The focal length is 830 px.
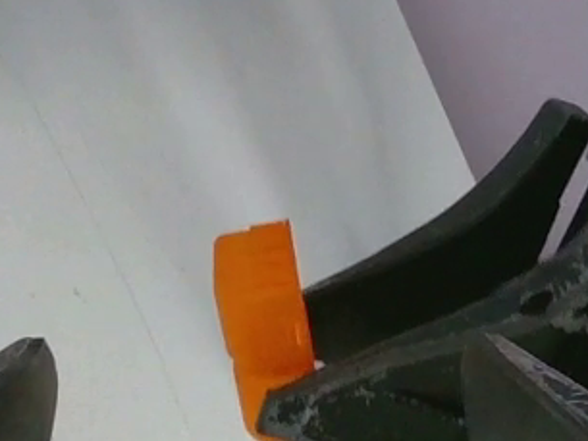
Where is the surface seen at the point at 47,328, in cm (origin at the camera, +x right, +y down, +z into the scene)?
(-11.4, 5.0, 37.7)

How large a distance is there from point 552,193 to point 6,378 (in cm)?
18.6

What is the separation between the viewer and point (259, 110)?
55.5cm

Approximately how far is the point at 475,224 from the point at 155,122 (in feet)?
0.865

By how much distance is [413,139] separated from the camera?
708mm

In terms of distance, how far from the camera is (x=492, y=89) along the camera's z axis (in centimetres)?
81.7

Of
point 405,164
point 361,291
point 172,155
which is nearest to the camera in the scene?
point 361,291

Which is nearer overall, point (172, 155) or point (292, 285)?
point (292, 285)

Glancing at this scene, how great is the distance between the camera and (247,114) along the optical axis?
54.3 centimetres

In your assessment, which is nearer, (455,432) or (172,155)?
(455,432)

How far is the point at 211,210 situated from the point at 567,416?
395 mm

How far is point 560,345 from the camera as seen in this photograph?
207 millimetres

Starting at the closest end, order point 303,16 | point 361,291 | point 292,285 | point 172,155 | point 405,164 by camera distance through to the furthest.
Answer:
point 292,285, point 361,291, point 172,155, point 303,16, point 405,164

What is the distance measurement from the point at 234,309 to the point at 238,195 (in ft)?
0.965

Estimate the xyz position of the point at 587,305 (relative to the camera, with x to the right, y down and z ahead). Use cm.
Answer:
(7.1, 2.1, 20.3)

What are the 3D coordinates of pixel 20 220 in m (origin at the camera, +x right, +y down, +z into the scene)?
(-0.129, 0.000, 0.385)

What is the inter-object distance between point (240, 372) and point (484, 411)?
4.14 inches

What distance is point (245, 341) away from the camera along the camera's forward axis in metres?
0.222

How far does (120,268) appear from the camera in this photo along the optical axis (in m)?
0.421

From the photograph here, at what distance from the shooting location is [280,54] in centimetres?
59.4

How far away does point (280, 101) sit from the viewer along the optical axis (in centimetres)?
57.7

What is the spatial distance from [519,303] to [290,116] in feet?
1.266
